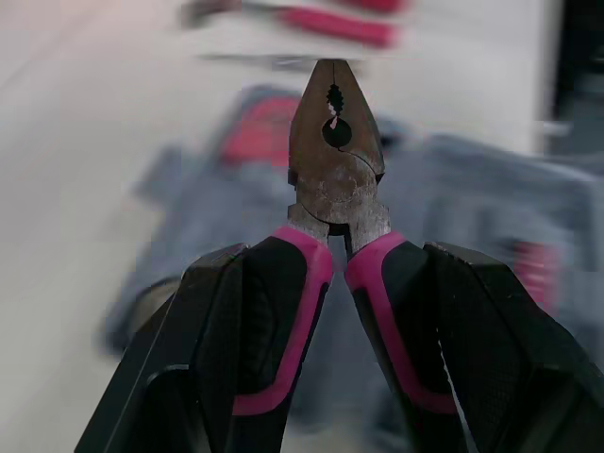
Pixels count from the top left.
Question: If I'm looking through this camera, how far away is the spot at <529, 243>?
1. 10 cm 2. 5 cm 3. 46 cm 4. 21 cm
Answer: 4. 21 cm

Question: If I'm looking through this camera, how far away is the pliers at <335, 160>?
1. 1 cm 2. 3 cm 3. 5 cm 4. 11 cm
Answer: 4. 11 cm

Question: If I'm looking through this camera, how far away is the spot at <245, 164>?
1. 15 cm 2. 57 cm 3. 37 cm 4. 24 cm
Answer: 4. 24 cm

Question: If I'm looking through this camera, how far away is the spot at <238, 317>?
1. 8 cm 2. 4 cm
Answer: 1. 8 cm

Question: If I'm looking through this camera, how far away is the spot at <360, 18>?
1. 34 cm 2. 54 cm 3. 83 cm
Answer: 1. 34 cm

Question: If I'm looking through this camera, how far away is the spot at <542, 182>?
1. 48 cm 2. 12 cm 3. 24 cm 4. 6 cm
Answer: 3. 24 cm

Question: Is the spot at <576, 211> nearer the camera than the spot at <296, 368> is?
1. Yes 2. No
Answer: 2. No

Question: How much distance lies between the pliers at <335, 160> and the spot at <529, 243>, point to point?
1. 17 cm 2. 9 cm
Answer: 1. 17 cm

